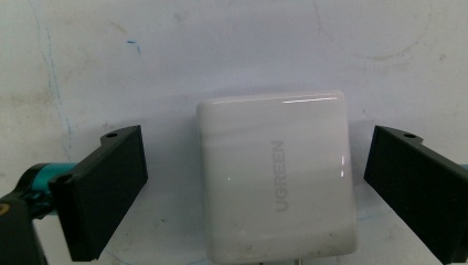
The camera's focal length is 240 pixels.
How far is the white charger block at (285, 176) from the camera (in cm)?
7.1
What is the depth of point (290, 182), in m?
0.070
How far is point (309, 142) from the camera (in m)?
0.070
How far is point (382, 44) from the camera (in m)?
0.099
